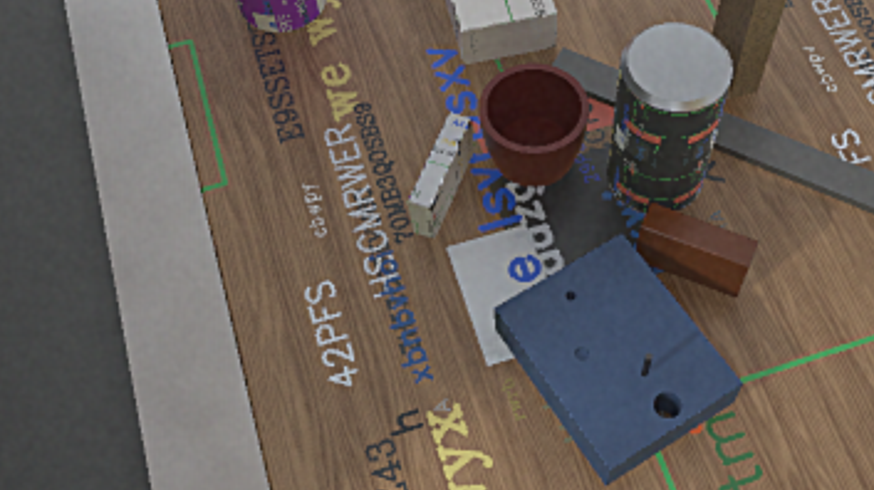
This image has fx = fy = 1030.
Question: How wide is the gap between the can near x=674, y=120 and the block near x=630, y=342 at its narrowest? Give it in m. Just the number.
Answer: 0.04

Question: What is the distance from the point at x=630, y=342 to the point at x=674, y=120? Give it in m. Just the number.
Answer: 0.13

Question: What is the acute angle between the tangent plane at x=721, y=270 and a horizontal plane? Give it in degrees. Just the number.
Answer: 89

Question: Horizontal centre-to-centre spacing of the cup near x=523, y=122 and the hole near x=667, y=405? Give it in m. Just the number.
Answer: 0.21

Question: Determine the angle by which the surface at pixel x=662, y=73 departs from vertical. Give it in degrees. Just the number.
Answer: 90

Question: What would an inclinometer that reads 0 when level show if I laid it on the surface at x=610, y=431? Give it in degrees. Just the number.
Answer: 0

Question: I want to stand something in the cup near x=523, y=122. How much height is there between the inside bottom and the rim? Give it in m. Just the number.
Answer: 0.04

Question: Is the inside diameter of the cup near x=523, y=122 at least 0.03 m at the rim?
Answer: Yes.

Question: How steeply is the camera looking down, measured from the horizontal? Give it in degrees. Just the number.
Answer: 60

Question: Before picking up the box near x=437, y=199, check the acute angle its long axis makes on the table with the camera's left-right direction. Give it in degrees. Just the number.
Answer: 68

